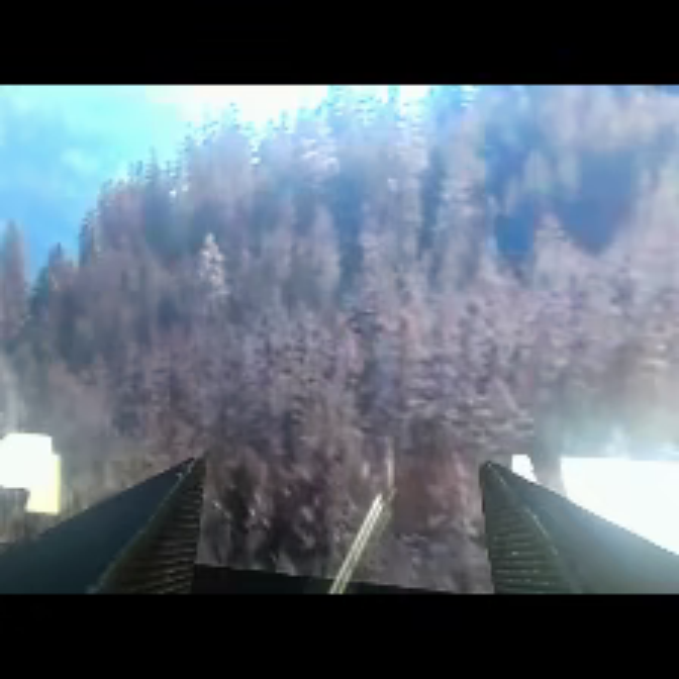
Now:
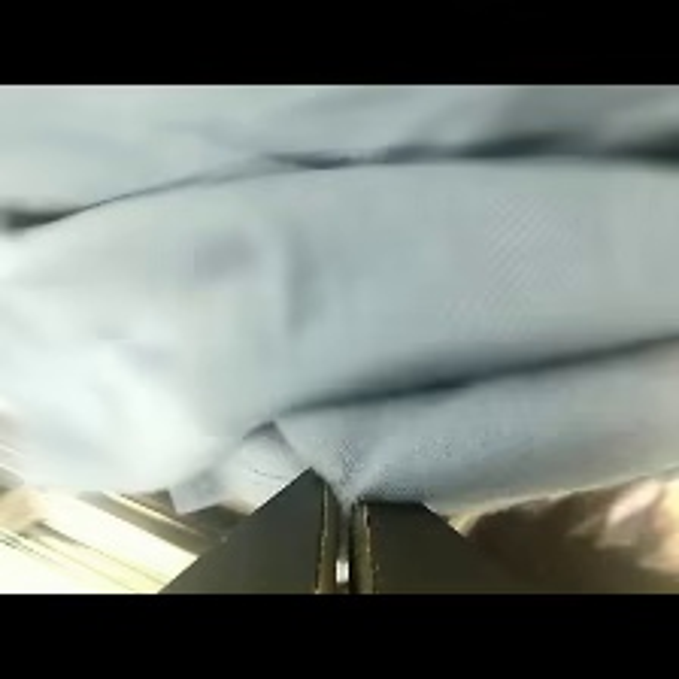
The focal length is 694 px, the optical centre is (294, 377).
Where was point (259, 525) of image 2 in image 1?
on the gripper
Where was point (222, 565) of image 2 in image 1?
on the gripper
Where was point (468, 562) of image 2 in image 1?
on the gripper
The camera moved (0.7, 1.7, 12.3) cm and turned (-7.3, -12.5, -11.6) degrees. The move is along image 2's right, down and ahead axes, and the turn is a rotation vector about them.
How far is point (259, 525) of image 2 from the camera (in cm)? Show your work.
Same point in image 1: it moves with the camera, so can't triangulate
Estimated depth ~ 12.7 cm
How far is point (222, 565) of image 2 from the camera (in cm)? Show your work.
Same point in image 1: it moves with the camera, so can't triangulate
Estimated depth ~ 10.8 cm
